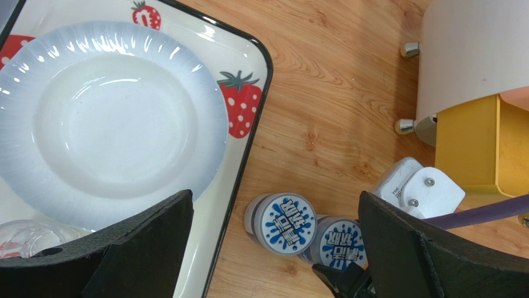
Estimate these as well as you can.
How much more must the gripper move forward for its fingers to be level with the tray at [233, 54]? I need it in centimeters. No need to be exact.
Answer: Close to 26 centimeters.
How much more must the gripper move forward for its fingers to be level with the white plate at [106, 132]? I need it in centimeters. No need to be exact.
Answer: Close to 14 centimeters.
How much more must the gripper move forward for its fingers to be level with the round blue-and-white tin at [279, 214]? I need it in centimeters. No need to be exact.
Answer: Close to 7 centimeters.
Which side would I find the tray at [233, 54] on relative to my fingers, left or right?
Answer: From what I can see, left.
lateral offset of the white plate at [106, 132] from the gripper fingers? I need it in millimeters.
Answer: Roughly 179 millimeters left for the white plate at [106, 132].
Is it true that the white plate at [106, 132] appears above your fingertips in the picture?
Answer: Yes.
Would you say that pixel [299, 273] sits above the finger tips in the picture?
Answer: No.
